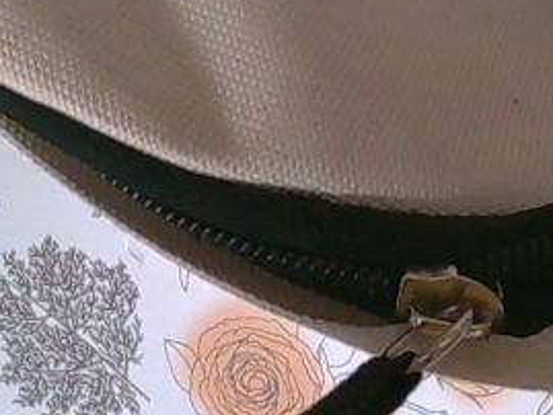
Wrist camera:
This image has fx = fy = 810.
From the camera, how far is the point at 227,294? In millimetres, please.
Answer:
209 millimetres
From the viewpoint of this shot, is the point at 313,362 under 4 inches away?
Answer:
nope
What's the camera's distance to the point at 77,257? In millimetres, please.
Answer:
223 millimetres
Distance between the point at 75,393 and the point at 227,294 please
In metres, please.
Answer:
0.063 metres
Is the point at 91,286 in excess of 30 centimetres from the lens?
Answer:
nope
